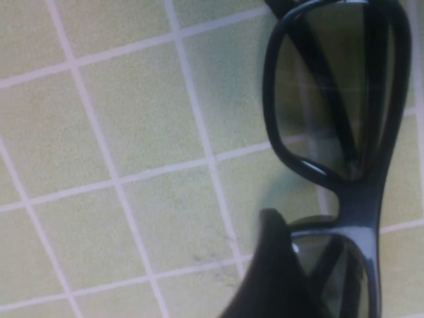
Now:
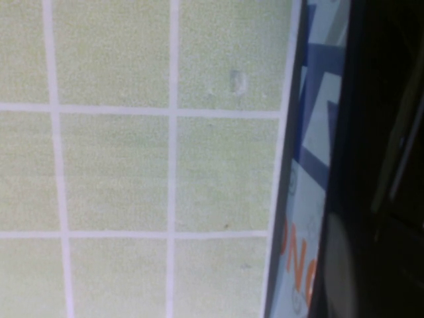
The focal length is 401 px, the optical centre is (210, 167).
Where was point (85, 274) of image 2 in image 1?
out of view
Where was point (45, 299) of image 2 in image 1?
out of view
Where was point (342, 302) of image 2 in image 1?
on the gripper
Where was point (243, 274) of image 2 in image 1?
out of view
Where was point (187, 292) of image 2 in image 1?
out of view
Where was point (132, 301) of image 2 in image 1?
out of view
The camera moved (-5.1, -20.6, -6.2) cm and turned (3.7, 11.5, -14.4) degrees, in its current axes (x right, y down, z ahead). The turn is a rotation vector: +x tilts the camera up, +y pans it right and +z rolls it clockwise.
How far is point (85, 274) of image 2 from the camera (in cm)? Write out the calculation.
Match in image 1: out of view, so can't triangulate
Depth ≈ 15.9 cm
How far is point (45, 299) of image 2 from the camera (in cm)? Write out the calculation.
Match in image 1: out of view, so can't triangulate
Depth ≈ 16.1 cm
